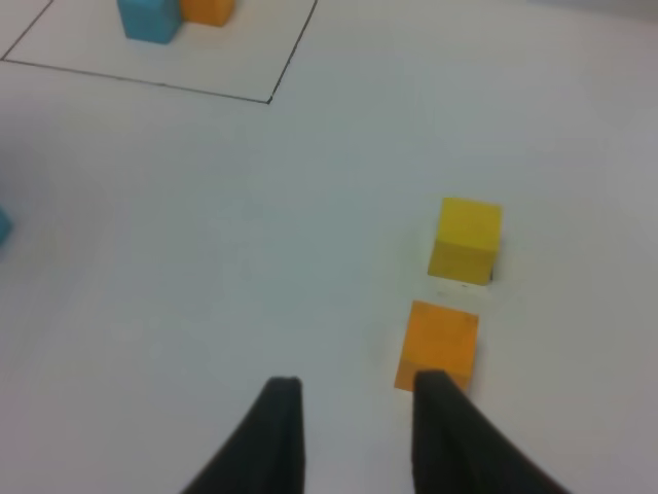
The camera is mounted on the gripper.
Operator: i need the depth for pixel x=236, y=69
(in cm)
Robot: 58.7 centimeters.
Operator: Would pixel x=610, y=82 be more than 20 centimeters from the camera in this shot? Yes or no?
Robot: Yes.
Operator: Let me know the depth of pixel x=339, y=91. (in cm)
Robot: 56.9 centimeters.
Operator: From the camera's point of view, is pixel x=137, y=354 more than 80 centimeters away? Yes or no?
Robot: No.
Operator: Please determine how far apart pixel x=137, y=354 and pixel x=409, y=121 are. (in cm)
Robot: 30.1 centimeters.
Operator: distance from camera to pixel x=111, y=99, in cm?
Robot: 55.8 centimeters.
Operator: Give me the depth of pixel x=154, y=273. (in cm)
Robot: 43.4 centimeters.
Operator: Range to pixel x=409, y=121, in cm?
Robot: 54.2 centimeters.
